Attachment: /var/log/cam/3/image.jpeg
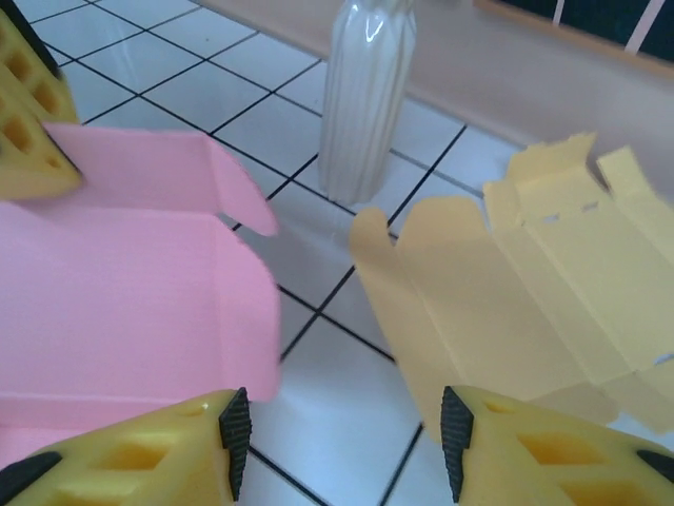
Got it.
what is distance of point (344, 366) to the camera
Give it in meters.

0.283

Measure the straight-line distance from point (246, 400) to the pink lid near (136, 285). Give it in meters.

0.126

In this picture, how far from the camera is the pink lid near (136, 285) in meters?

0.192

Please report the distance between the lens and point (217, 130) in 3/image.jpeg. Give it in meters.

0.415

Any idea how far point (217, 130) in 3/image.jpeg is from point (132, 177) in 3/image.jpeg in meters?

0.275

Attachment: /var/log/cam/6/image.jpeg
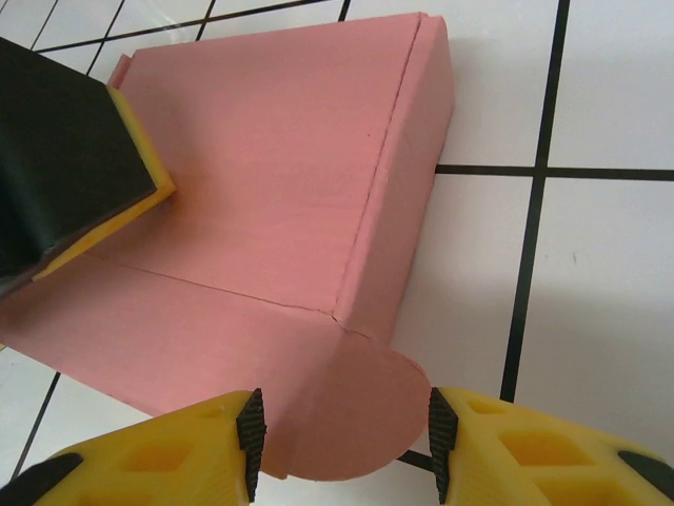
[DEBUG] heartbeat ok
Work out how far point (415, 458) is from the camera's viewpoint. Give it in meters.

0.127

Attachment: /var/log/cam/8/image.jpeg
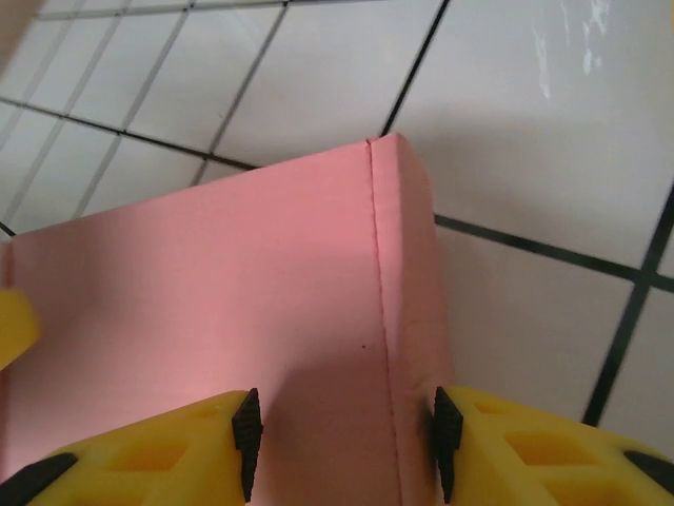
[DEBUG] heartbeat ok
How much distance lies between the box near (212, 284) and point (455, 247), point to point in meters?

0.080

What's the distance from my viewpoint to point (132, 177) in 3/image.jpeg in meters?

0.161

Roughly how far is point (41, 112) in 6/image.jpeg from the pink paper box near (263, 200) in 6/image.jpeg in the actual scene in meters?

0.061

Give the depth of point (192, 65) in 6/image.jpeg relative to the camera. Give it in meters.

0.173

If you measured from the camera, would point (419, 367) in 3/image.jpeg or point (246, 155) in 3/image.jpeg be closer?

point (419, 367) in 3/image.jpeg

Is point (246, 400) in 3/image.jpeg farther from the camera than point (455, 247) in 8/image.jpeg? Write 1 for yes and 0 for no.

0

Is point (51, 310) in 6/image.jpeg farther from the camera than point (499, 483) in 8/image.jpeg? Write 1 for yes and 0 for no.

1

